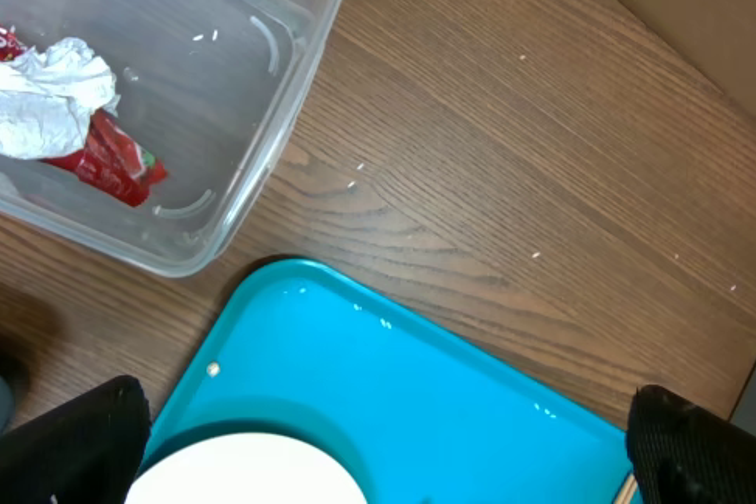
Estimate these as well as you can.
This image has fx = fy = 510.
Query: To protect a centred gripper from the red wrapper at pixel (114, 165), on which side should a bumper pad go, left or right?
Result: left
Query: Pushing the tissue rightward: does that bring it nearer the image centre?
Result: yes
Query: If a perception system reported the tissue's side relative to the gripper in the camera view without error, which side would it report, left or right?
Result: left
